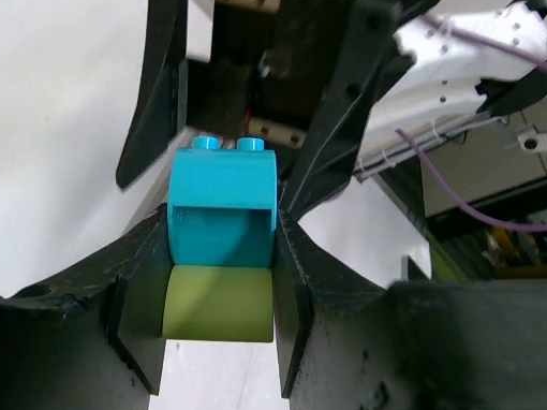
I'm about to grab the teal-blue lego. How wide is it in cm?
3.2
